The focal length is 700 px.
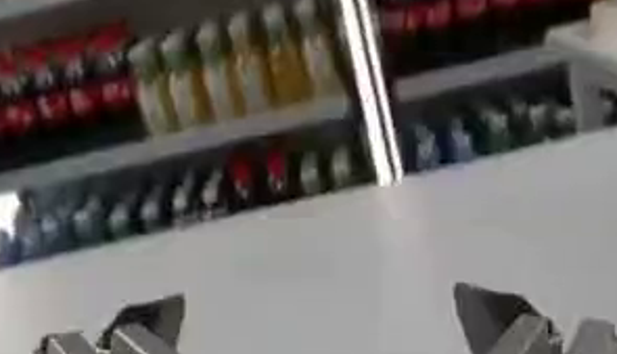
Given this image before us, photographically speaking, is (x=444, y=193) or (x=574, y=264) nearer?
(x=574, y=264)

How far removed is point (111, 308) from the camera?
0.57 meters

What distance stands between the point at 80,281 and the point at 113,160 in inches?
33.81

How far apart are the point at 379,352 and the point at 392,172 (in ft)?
3.08

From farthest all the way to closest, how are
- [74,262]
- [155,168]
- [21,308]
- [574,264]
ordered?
[155,168] → [74,262] → [21,308] → [574,264]

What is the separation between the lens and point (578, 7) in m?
1.39

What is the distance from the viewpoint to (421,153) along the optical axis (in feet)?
4.77

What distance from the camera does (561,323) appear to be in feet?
1.34

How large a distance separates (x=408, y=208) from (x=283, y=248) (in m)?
0.12

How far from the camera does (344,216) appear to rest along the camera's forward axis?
640mm

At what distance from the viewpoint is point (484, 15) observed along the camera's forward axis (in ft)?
4.58

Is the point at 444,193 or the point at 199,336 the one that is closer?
the point at 199,336

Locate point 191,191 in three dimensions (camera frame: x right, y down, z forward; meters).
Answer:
(-0.265, 0.032, 1.573)

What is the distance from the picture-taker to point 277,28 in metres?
1.41

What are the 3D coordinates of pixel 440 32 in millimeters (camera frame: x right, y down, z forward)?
(270, -295, 1413)

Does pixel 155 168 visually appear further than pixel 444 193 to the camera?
Yes

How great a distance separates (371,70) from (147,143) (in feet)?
1.63

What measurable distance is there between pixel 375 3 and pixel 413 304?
35.69 inches

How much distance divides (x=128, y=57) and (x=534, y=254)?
114.7 cm

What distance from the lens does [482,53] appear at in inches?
55.13

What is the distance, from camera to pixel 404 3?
1394 millimetres

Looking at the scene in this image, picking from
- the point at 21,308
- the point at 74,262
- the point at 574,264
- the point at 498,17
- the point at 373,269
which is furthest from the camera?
the point at 498,17

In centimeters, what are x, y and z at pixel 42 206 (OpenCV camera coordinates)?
(-65.5, 7.1, 170.5)
